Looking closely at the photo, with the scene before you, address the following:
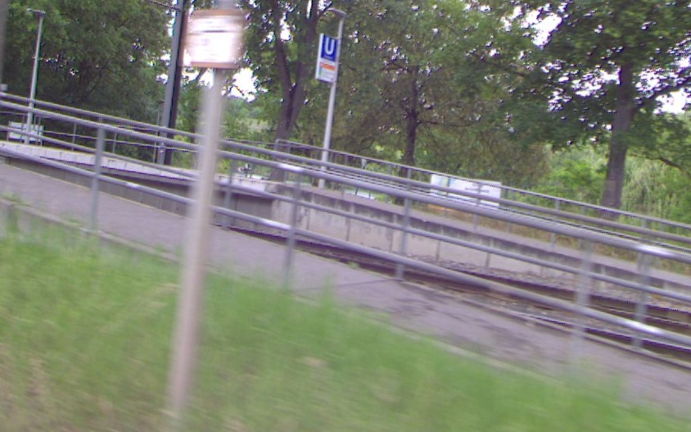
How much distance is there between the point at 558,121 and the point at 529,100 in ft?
5.66

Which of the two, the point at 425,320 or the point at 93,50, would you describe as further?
the point at 93,50

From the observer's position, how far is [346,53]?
22330 millimetres

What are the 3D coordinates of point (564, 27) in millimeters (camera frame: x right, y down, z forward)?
(4745, -3924, 17427)

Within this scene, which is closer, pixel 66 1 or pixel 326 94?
pixel 326 94

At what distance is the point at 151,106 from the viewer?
4081 centimetres

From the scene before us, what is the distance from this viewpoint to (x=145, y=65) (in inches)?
1581

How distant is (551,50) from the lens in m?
17.5

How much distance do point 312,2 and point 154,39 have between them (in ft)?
53.4

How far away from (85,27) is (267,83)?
42.0ft

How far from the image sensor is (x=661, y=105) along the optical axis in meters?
18.8

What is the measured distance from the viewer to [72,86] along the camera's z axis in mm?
38942

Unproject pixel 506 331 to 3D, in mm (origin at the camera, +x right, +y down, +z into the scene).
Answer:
(1229, 846, 6260)

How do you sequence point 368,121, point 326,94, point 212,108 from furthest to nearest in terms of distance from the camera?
point 368,121
point 326,94
point 212,108

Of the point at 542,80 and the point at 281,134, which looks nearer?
the point at 542,80

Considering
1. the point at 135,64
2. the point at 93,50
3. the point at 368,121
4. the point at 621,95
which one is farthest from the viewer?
the point at 135,64

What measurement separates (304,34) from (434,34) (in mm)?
4109

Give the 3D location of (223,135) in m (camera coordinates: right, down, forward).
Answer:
(-0.43, -0.27, 2.82)

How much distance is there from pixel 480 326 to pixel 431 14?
16278 millimetres

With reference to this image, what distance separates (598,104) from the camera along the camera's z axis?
19036 mm

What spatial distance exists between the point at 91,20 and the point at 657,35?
943 inches

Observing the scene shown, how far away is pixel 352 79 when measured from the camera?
27339 mm

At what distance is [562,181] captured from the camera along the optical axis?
149 ft
